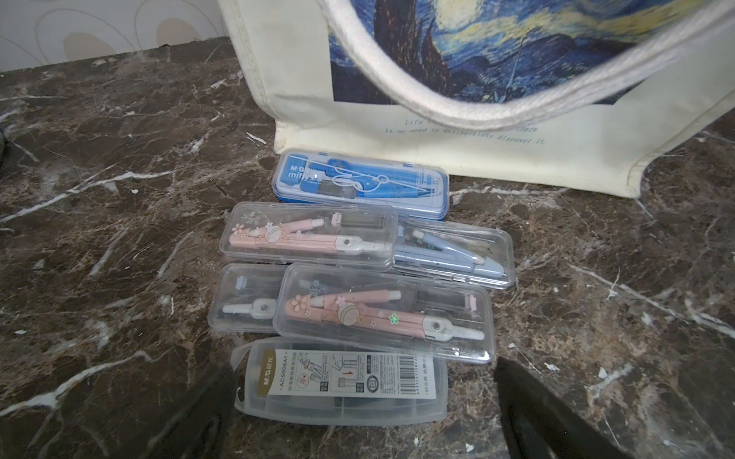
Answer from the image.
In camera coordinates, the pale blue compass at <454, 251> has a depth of 21.2 cm.
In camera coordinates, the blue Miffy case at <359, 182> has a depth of 23.6 cm.
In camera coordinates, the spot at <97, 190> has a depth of 23.8 cm.
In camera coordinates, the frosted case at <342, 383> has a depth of 16.1 cm.
